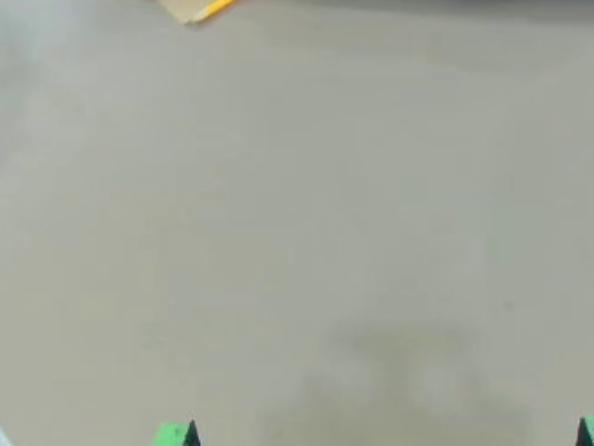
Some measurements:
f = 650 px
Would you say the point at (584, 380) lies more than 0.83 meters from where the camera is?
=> Nope.
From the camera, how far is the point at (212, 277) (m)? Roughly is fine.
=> 0.43 meters.
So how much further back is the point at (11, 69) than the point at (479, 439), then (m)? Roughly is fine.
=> 0.13 meters.
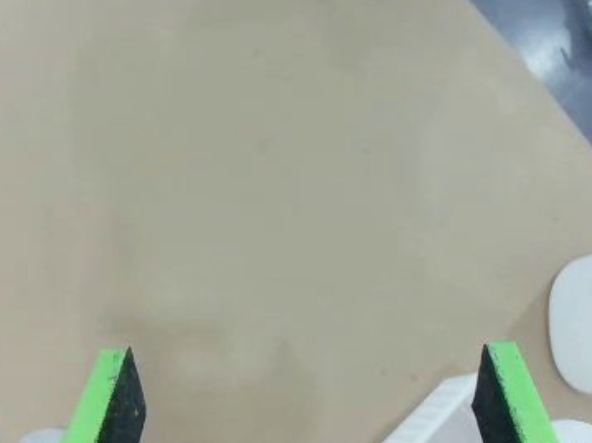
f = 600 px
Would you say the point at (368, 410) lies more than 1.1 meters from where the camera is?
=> Nope.
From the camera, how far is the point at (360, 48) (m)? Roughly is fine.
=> 0.53 meters.
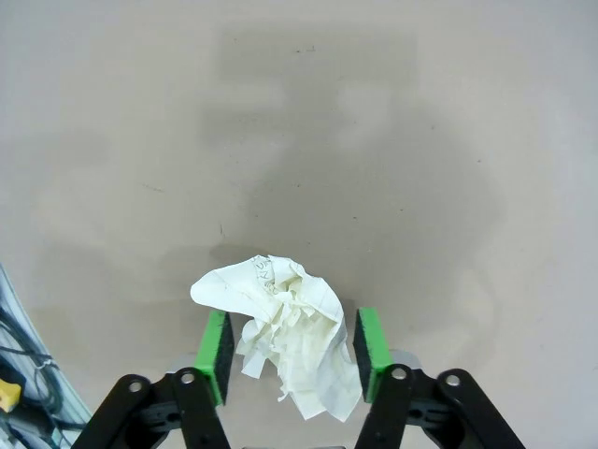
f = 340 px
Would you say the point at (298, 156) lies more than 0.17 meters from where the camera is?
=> Nope.
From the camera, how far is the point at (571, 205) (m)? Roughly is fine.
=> 0.13 meters.
